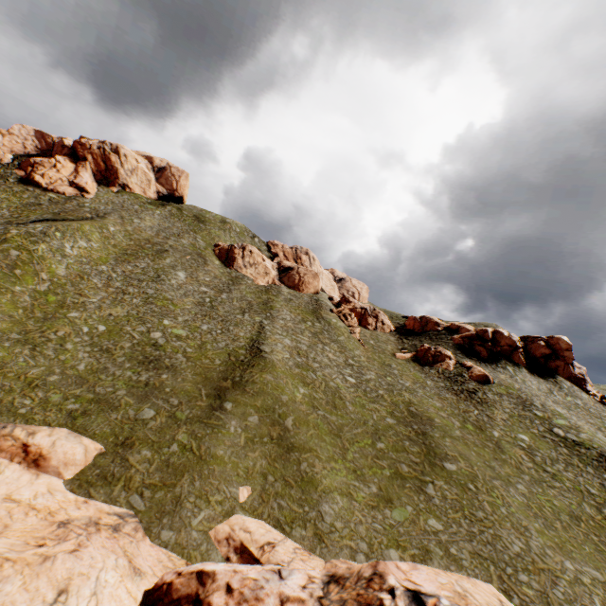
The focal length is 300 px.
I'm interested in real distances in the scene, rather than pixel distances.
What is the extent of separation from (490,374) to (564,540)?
88.5 ft

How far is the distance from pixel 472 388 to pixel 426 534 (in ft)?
90.6

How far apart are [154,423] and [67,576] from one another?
13.7m

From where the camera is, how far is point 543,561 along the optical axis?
20.4 metres

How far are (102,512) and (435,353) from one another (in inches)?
1883

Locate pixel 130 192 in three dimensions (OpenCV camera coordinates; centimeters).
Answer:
(-4206, -2685, 7375)

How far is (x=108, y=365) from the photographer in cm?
2945

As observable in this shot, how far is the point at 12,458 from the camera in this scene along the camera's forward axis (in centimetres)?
1770

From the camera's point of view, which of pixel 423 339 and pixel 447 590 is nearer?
pixel 447 590

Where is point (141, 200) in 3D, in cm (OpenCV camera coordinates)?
(-3900, -2482, 7319)

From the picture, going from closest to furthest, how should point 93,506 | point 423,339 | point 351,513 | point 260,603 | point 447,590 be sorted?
point 260,603, point 447,590, point 93,506, point 351,513, point 423,339

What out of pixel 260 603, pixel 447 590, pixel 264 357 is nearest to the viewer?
pixel 260 603

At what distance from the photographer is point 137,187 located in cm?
7544

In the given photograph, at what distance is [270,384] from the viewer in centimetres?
3150

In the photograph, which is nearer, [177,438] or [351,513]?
[351,513]

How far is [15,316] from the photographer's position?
30.0m

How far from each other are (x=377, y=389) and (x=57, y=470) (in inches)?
1271

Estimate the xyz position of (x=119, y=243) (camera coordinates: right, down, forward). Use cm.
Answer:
(-3184, -1028, 5266)

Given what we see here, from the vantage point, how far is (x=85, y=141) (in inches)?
2731

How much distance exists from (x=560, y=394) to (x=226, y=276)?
59.8m

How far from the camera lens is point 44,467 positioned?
18203 millimetres

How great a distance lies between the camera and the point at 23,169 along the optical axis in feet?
207

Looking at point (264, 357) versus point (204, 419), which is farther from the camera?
point (264, 357)
